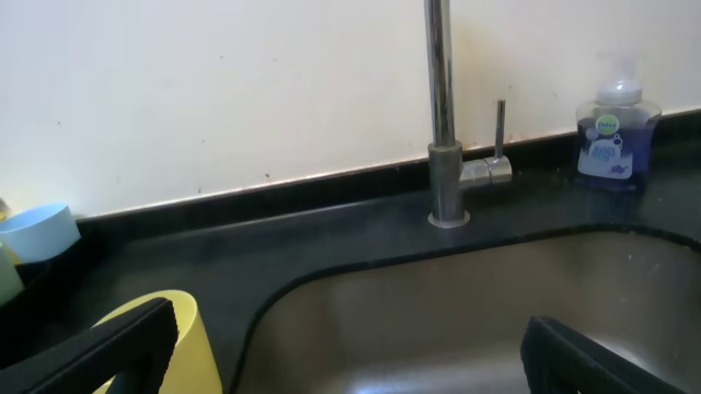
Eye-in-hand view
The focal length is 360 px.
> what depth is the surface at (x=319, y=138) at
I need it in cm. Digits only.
47.4
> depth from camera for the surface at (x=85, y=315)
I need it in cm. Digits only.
38.5
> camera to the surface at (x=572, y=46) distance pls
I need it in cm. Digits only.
44.2
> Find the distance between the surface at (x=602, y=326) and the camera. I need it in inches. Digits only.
14.3
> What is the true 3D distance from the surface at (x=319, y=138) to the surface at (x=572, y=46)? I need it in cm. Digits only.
33.7
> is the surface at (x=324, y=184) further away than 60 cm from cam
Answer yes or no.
No
